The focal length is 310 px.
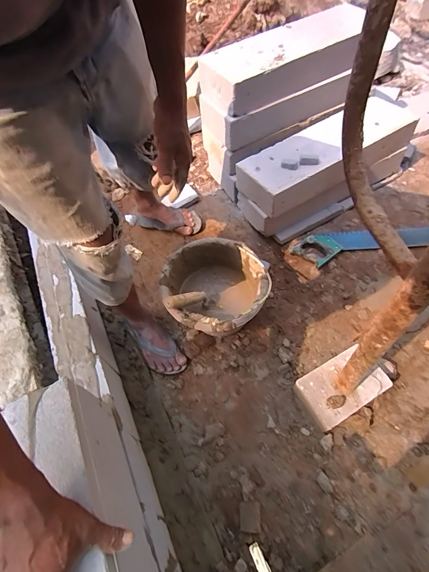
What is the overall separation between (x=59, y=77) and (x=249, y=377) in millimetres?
806

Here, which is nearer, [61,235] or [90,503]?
[90,503]

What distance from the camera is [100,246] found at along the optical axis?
1.841 feet

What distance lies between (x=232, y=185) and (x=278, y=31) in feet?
1.70

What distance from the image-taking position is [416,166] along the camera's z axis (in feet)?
4.24

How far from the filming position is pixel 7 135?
41.3 centimetres

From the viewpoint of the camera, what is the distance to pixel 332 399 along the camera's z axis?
2.480ft

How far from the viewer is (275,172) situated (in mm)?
983

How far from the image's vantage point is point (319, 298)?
1020 millimetres

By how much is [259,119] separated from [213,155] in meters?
0.23

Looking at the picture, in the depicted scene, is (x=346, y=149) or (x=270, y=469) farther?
(x=270, y=469)

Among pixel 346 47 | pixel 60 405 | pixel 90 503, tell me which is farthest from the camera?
pixel 346 47

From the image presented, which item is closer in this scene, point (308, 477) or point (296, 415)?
point (308, 477)

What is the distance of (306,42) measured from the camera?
1.02m

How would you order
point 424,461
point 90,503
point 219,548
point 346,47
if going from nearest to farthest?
point 90,503, point 219,548, point 424,461, point 346,47

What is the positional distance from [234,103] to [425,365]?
96.4 centimetres

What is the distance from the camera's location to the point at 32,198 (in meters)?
0.47

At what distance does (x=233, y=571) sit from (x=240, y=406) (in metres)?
0.35

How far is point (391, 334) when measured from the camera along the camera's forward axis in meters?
0.50

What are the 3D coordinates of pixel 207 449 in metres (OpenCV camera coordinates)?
(-0.018, 0.432, 0.817)

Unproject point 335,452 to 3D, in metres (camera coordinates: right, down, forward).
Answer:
(0.306, 0.423, 0.782)

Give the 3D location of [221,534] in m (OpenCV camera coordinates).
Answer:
(0.015, 0.575, 0.715)

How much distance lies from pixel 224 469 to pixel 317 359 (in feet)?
1.32
